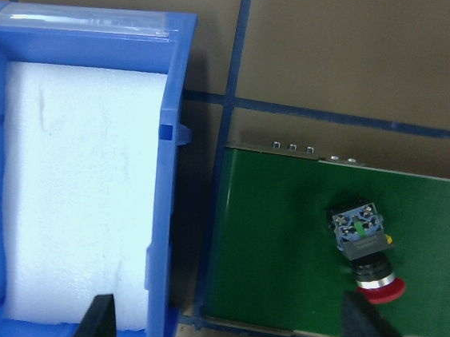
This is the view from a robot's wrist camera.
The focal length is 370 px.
Find the gripper displacement, left-right and up-down in the camera view, that aligns it with the white foam at (81, 124). Use centimeters.
left: 13; up: 8
The white foam at (81, 124): how far in front of the fingers, along the direction the hand points in centimeters?
21
